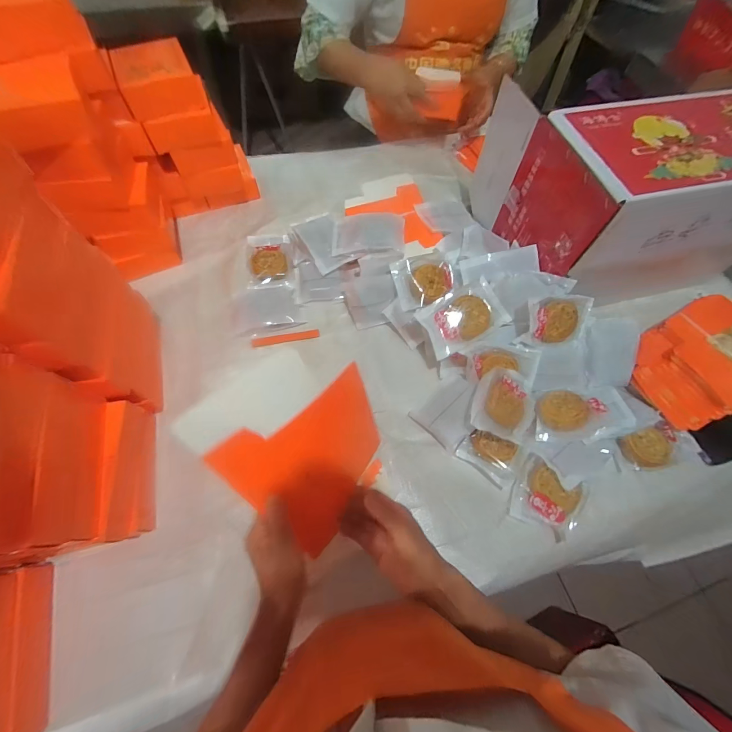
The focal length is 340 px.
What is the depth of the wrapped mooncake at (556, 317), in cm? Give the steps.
Endpoints: (529, 308), (590, 308)
Actual span ≈ 10.0 cm
Span in pixels = 590 − 529 = 61 px
Distance from the camera = focal length × actual span ÷ span in pixels = 340 × 10.0 ÷ 61 = 55.7 cm
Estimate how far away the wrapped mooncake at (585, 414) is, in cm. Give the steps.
Endpoints: (535, 426), (636, 419)
Actual span ≈ 15.8 cm
Span in pixels = √((636 − 535)² + (426 − 419)²) = 101 px
Distance from the camera = focal length × actual span ÷ span in pixels = 340 × 15.8 ÷ 101 = 53.2 cm
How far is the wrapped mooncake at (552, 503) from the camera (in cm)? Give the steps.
Endpoints: (514, 480), (578, 516)
Actual span ≈ 10.5 cm
Span in pixels = √((578 − 514)² + (516 − 480)²) = 73 px
Distance from the camera = focal length × actual span ÷ span in pixels = 340 × 10.5 ÷ 73 = 48.9 cm
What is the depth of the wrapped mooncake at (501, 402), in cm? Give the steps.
Endpoints: (516, 372), (493, 435)
Actual span ≈ 10.2 cm
Span in pixels = √((516 − 493)² + (435 − 372)²) = 67 px
Distance from the camera = focal length × actual span ÷ span in pixels = 340 × 10.2 ÷ 67 = 51.8 cm
